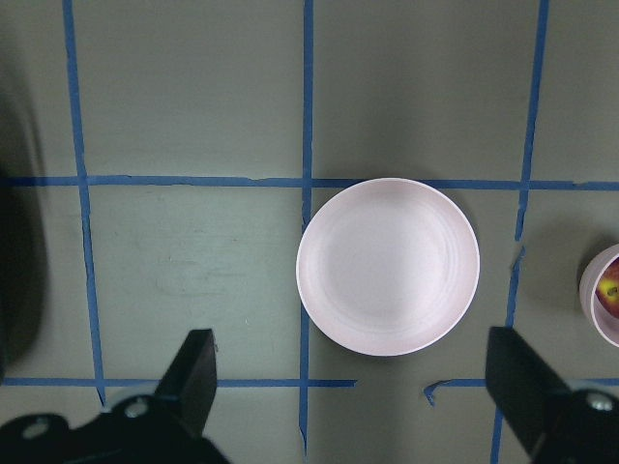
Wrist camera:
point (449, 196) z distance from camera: 499 millimetres.
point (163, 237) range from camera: 498 millimetres.
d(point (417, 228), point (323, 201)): 108 millimetres.
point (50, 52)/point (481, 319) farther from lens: Point (481, 319).
